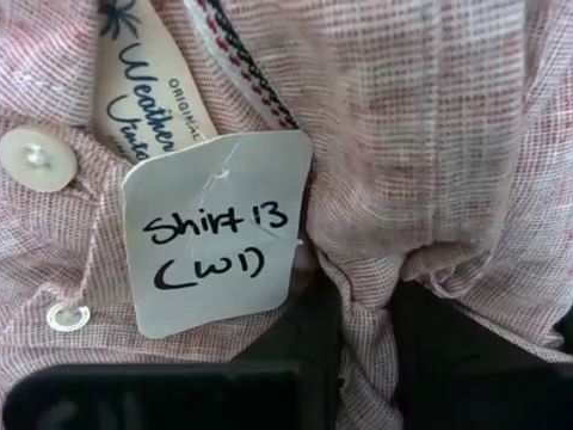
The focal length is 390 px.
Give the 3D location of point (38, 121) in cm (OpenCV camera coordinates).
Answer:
(-5.7, -2.2, 9.5)

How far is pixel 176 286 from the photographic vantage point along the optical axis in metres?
0.10

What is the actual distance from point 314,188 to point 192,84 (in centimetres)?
3.8

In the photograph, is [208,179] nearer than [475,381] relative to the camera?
No

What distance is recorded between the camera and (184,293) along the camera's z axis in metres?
0.10

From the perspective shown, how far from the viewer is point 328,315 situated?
7.4 cm

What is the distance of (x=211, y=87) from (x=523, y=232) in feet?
0.27

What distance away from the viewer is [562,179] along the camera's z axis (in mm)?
86

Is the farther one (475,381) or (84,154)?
(84,154)

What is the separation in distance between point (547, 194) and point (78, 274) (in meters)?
0.12

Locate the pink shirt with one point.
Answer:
(414, 142)

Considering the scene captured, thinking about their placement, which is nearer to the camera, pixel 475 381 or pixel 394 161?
pixel 475 381

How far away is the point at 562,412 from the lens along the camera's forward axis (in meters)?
0.03

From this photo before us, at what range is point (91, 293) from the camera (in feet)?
0.35

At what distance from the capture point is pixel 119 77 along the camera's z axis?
0.09 meters

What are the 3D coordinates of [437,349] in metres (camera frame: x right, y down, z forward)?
(0.024, 0.021, 0.060)

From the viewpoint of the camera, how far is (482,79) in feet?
0.23

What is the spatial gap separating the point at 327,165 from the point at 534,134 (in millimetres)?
48
